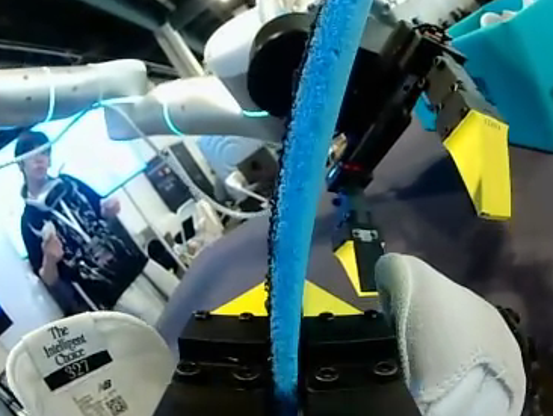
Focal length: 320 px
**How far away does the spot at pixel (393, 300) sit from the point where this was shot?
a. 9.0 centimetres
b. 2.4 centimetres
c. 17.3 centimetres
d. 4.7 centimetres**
a. 9.0 centimetres

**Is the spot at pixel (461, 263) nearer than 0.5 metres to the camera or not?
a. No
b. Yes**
b. Yes

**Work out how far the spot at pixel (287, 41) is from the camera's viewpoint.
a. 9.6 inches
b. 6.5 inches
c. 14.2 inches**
b. 6.5 inches

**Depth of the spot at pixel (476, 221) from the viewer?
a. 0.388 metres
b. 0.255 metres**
b. 0.255 metres

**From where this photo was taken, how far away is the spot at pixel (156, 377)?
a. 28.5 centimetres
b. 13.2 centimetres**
b. 13.2 centimetres

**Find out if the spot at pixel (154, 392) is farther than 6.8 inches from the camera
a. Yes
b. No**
b. No

